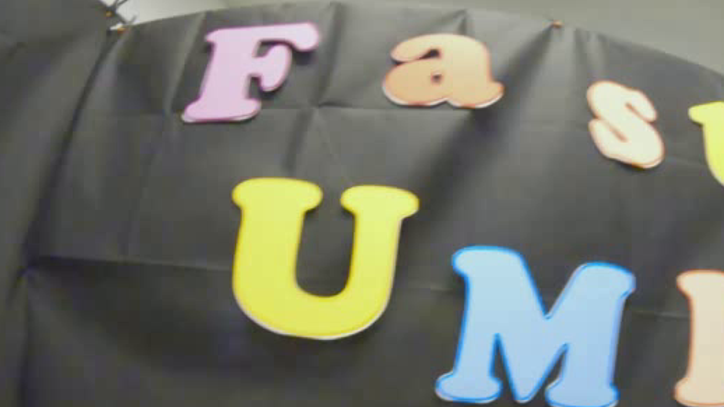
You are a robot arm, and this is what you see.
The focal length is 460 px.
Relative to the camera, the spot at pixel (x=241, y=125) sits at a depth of 98.9 centimeters.
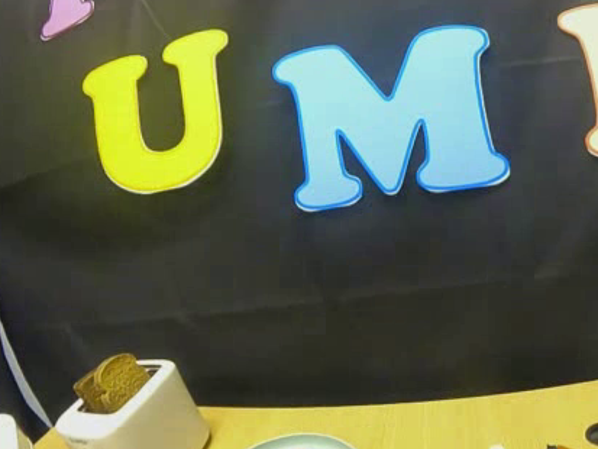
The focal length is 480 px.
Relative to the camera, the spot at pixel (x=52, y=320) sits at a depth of 94.8 centimeters.
